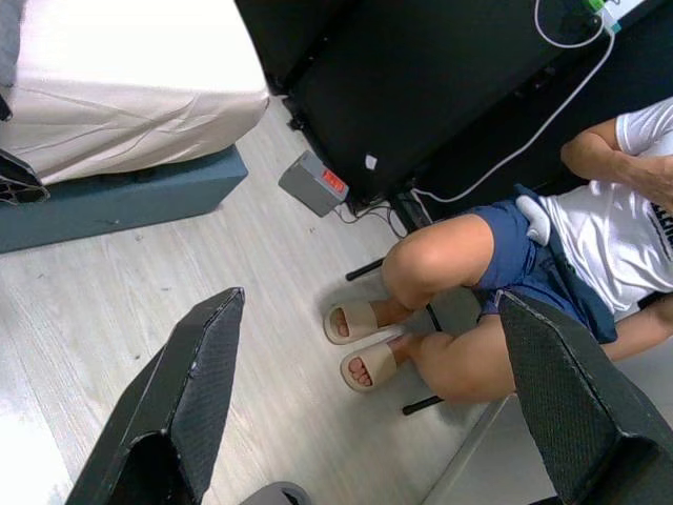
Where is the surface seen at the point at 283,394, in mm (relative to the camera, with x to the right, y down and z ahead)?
(-119, 334, 968)

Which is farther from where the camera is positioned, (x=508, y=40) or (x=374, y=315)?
(x=374, y=315)

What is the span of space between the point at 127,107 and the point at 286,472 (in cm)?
75.7

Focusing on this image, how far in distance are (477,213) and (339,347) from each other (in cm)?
50.3

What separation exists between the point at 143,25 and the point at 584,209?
87.9 cm

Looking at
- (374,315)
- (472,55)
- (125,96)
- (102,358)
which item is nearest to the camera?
(125,96)

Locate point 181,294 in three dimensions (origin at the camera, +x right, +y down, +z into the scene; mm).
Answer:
(-336, 102, 925)

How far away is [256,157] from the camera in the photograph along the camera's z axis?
1.239 metres

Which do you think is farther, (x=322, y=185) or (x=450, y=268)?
(x=322, y=185)

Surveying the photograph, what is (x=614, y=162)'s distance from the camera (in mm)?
853

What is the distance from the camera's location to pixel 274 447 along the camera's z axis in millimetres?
901

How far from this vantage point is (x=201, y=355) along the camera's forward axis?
8.1cm

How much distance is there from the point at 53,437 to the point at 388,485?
72.9 centimetres

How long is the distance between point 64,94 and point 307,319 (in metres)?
0.754

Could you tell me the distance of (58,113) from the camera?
0.498 m

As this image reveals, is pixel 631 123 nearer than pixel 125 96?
No

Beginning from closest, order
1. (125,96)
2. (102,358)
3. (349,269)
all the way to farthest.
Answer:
1. (125,96)
2. (102,358)
3. (349,269)

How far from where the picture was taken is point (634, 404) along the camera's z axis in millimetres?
71

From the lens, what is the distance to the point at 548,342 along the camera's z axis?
88mm

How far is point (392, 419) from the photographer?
1125 millimetres

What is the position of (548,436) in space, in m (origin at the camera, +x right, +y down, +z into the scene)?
(0.044, 0.039, 0.087)

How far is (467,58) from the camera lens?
39.34 inches

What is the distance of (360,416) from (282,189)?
25.96 inches
